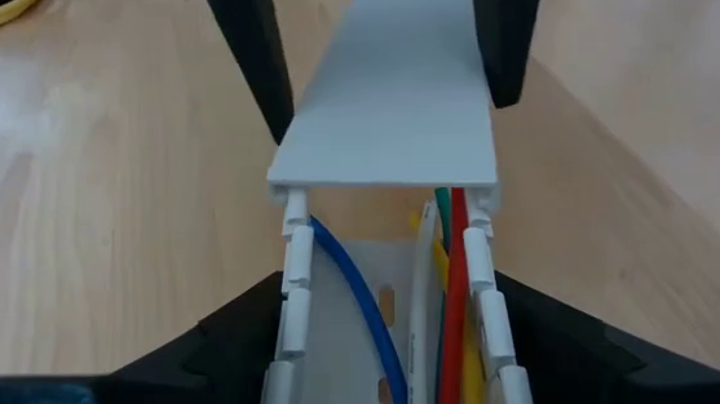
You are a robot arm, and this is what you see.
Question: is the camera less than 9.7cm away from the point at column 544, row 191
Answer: No

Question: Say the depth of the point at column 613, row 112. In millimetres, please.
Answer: It's roughly 193mm from the lens.

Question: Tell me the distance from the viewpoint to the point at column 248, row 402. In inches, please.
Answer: Estimated at 3in.

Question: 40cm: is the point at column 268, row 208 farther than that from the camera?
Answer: No

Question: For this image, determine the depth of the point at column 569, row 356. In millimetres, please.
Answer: The point at column 569, row 356 sits about 70mm away.

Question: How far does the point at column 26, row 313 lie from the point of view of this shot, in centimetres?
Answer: Approximately 15cm.

